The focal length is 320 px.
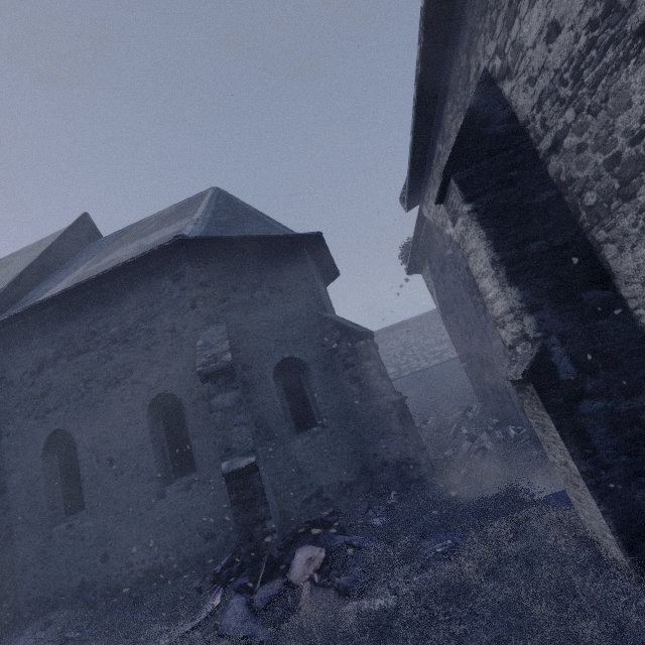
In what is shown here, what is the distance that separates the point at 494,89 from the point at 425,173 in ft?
11.7

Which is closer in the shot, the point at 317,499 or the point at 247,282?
the point at 317,499

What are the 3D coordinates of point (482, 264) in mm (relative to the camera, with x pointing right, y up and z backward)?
(1925, 698, -3887)

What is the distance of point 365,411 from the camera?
8.08 m

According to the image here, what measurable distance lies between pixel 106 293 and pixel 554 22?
948 centimetres

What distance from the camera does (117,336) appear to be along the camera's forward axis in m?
7.92

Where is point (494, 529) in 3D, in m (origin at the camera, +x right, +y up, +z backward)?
(2.37, -2.86, -4.45)

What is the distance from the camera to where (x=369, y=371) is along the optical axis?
802 cm

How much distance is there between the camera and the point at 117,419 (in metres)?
7.50

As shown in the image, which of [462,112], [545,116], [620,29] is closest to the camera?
[620,29]

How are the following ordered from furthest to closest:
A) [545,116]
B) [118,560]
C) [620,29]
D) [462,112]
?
[118,560]
[462,112]
[545,116]
[620,29]

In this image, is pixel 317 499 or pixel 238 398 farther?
pixel 317 499

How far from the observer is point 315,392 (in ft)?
26.7

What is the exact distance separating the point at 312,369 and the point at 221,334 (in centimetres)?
249

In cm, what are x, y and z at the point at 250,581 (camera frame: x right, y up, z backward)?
(-115, -412, -514)

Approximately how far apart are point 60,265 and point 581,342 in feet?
49.0

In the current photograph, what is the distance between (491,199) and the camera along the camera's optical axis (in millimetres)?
3781

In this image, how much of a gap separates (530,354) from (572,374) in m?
0.43

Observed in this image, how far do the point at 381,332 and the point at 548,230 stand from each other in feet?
119

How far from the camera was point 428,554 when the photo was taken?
4.67m

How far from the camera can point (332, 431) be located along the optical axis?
25.9ft

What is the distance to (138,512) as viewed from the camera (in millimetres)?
6988

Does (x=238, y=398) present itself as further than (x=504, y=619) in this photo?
Yes
